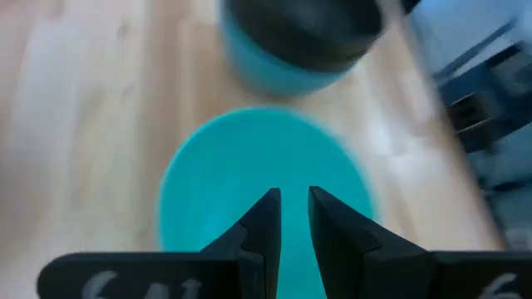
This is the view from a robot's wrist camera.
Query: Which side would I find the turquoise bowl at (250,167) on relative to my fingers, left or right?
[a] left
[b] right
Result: a
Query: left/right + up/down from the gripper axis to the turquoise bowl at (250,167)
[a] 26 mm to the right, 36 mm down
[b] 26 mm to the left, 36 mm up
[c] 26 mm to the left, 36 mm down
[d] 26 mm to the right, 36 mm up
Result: c
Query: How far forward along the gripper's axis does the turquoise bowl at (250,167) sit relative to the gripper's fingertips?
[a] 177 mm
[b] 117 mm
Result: b
